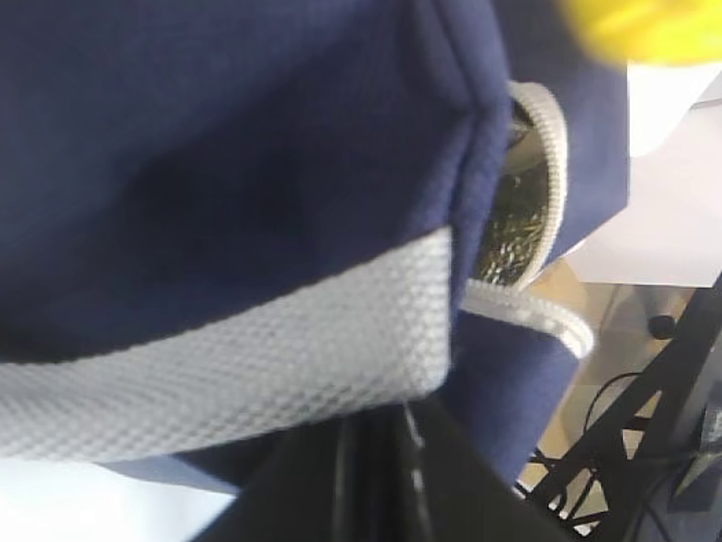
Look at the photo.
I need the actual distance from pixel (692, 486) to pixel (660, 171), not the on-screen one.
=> 0.720 meters
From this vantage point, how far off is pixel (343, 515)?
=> 0.073 meters
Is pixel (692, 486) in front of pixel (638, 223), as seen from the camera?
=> yes
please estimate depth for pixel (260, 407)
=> 0.091 meters
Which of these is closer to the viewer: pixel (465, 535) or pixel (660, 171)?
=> pixel (465, 535)
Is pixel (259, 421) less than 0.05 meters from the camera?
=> no
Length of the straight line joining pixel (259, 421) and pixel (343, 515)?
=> 0.022 meters
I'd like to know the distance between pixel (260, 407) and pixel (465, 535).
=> 0.033 meters
